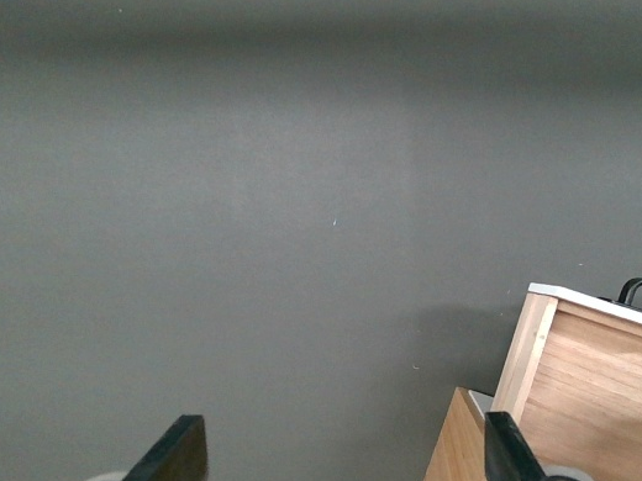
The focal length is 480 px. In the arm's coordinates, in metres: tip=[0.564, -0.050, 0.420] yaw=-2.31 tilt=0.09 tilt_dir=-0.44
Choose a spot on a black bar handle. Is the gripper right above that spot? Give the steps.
Black bar handle: pixel (638, 283)
Spot straight below the gripper: (379, 313)
Offset right in the image ≈ 0.244 m
Offset up in the image ≈ 0.038 m
Image right, in the arm's axes = (cos(yaw), sin(yaw)) = (cos(-2.31), sin(-2.31)) = (-0.674, -0.739)
Image up, in the arm's axes = (-sin(yaw), cos(yaw)) = (0.739, -0.674)
Move = offset right × image right + offset up × image up = 0.244 × (-0.674, -0.739) + 0.038 × (0.739, -0.674) = (-0.136, -0.206) m
New position = tip + move = (0.564, -0.050) + (-0.136, -0.206) = (0.428, -0.256) m
Distance to move = √((-0.136)² + (-0.206)²) = 0.247 m
Lined up (within 0.02 m)? 0.247 ≥ 0.02, so no
